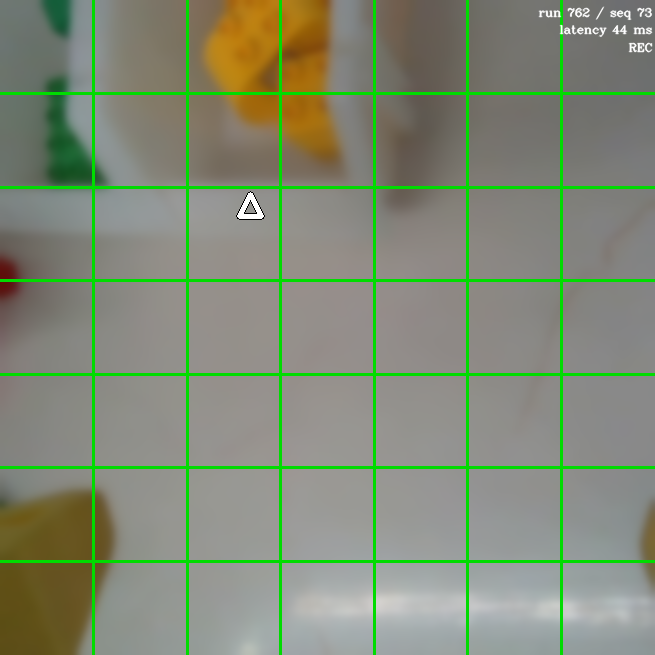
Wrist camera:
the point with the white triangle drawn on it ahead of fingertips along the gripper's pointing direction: 16.2 cm
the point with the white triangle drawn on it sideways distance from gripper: 5.5 cm left
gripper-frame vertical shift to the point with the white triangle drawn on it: 1.5 cm up
